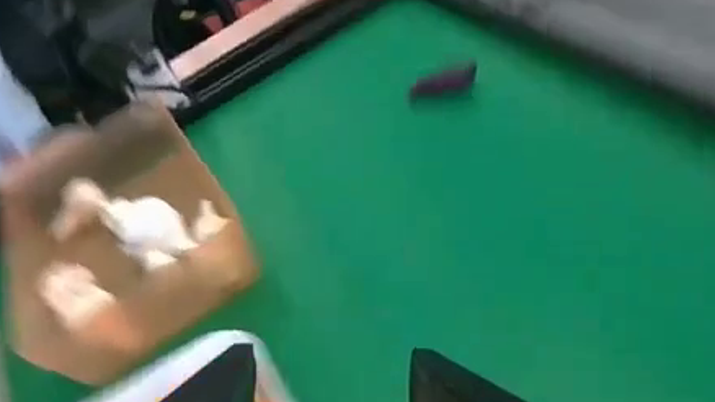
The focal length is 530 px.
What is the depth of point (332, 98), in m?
0.535
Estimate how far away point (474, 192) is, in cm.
39.3
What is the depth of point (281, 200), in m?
0.467
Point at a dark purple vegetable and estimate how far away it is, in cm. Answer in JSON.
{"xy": [451, 82], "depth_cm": 45.6}
